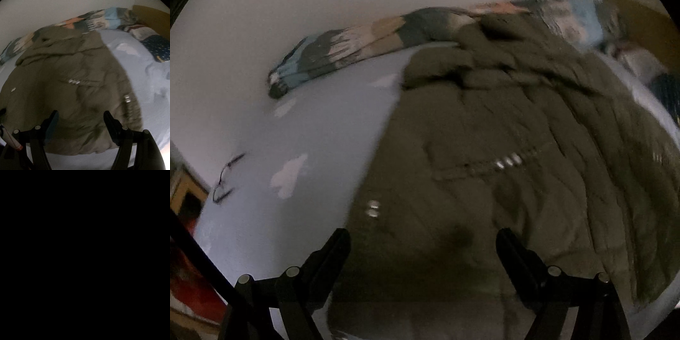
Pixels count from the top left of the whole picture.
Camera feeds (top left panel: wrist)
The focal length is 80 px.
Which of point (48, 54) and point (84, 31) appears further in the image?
point (84, 31)

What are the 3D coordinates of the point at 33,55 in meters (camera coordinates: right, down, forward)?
(-0.230, -0.138, 0.289)

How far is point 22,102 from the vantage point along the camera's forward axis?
0.17 m

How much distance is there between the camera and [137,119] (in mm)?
119

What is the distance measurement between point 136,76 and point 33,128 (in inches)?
11.17

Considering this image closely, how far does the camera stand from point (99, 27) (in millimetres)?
561

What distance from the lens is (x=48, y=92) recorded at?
0.18 m

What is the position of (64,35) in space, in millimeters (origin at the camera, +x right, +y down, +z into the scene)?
(-90, -232, 320)

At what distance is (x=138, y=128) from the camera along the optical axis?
108 millimetres

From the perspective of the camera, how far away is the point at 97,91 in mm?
165

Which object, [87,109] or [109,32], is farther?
[109,32]

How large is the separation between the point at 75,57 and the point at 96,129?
0.23 m

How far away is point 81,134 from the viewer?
0.12m

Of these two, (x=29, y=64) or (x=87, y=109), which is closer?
(x=87, y=109)

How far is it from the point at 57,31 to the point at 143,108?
503 mm

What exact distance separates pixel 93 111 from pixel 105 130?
1.65 inches

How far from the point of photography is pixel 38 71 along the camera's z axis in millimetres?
246
